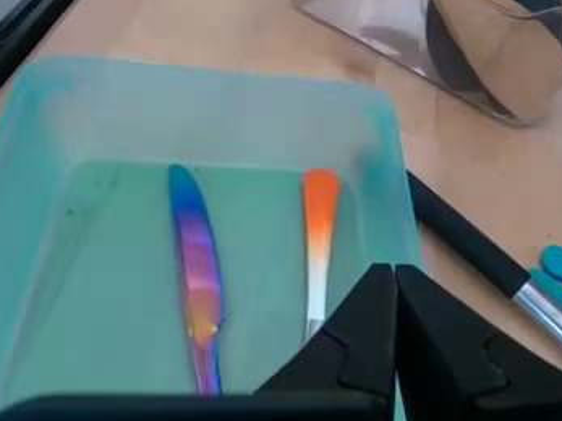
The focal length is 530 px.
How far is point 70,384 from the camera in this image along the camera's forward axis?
0.809ft

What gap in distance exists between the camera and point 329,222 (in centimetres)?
30.4

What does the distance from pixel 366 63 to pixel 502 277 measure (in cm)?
20.4

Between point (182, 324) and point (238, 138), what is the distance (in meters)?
0.110

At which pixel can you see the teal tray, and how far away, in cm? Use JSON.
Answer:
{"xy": [25, 187], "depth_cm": 26.7}

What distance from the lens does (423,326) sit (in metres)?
0.077

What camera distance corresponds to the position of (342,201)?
0.318 m

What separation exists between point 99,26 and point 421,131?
0.246 meters

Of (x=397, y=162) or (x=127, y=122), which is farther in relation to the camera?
(x=127, y=122)

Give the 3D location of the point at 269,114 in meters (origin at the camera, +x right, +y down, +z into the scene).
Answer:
(-0.006, -0.054, 0.297)

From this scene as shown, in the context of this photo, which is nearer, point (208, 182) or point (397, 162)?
point (397, 162)

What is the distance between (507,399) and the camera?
0.054m

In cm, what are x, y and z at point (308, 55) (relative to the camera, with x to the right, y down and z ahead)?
(2.2, -11.9, 40.2)

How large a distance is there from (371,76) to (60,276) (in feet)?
0.828

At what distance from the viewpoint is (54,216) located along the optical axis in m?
0.295

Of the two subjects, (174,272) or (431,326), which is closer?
(431,326)

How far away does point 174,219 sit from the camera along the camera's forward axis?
0.301 meters

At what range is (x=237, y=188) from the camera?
0.318 m
